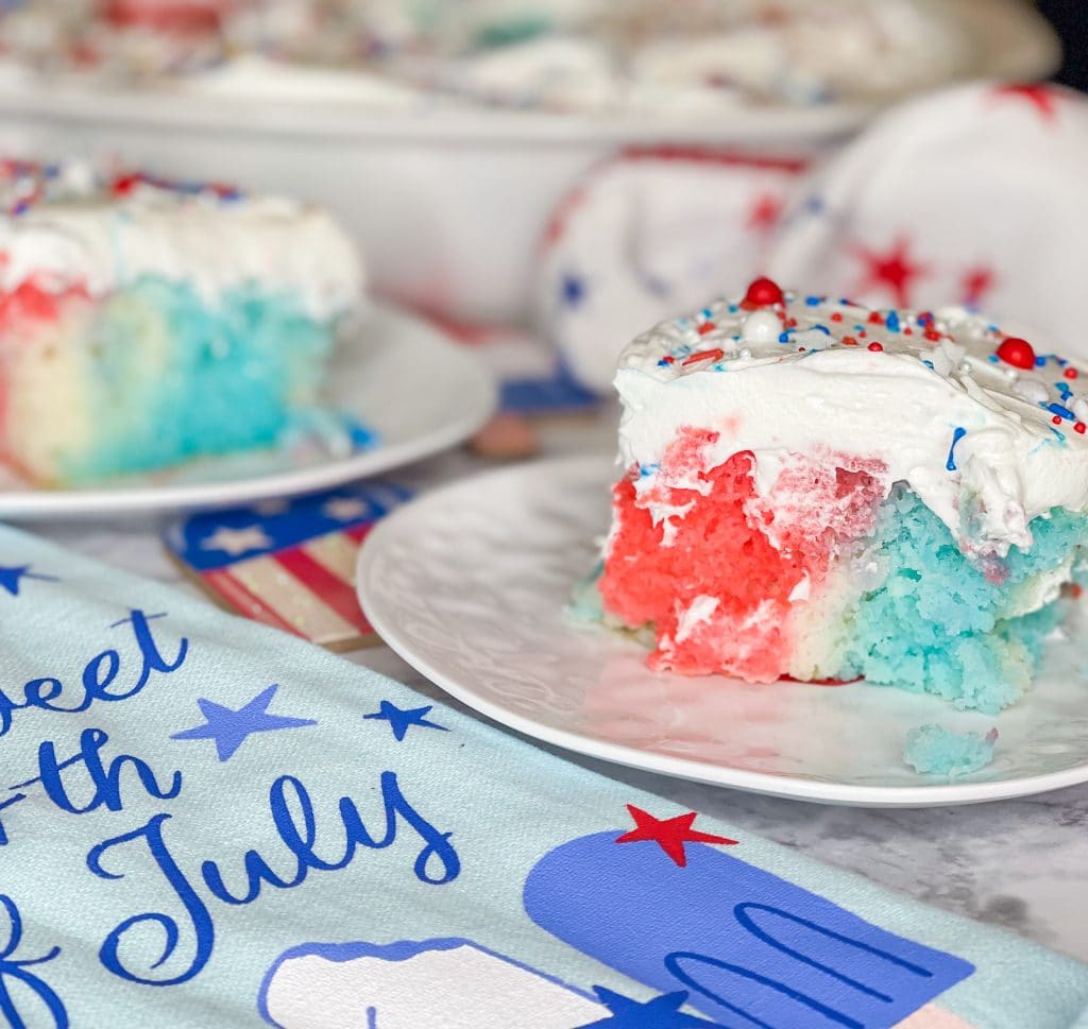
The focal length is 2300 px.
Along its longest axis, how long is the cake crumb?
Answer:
Approximately 1.6 centimetres.
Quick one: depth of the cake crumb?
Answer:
Approximately 41.2 centimetres.
